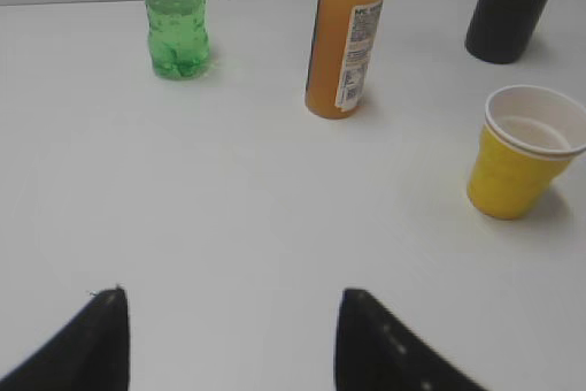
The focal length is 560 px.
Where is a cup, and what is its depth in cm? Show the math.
Position in the image: (533, 135)
Edges: (515, 217), (544, 88)
Size in pixels = sqrt((544 - 515)^2 + (217 - 88)^2) = 132 px
Physical size: about 9.6 cm
Distance = focal length * physical size / size in pixels = 560 * 9.6 / 132 = 40.7 cm
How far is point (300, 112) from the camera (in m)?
0.526
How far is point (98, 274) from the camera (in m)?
0.396
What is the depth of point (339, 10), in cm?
44.2
